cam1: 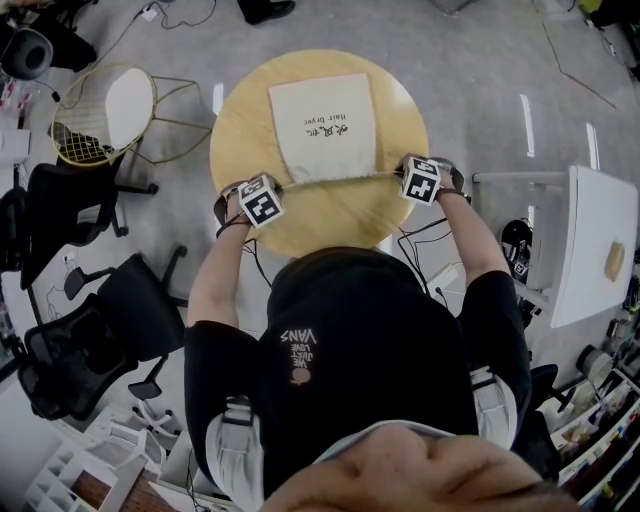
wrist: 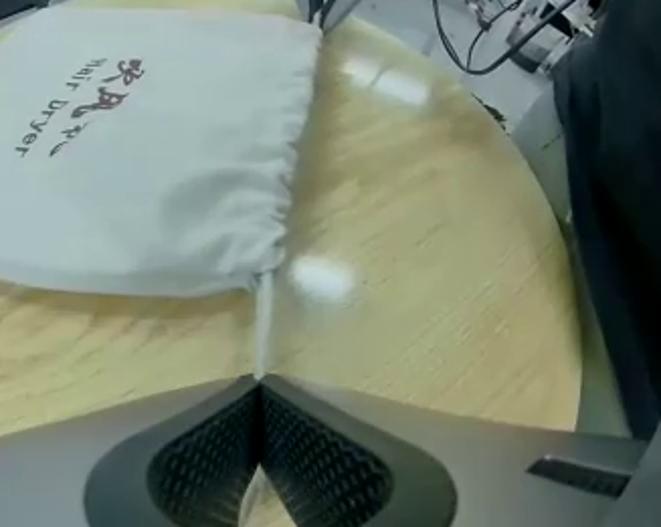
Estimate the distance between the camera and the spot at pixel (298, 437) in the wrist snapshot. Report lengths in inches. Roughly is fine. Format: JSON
{"result_in": 3}
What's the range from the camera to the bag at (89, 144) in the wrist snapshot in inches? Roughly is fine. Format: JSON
{"result_in": 5}
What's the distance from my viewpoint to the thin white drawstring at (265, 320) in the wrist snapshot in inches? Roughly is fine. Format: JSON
{"result_in": 5}
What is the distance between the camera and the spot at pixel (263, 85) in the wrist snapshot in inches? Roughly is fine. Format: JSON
{"result_in": 7}
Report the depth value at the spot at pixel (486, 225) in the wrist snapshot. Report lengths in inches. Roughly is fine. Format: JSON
{"result_in": 8}
